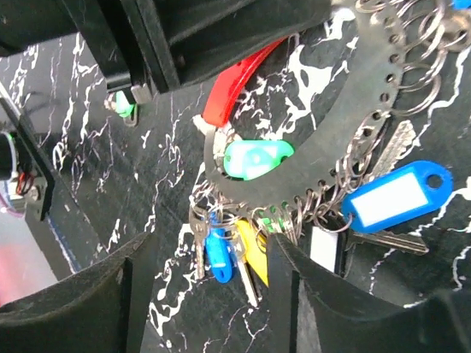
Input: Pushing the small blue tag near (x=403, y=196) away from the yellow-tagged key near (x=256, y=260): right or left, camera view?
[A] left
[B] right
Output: B
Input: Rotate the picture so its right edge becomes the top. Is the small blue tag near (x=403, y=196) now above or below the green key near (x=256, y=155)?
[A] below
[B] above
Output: B
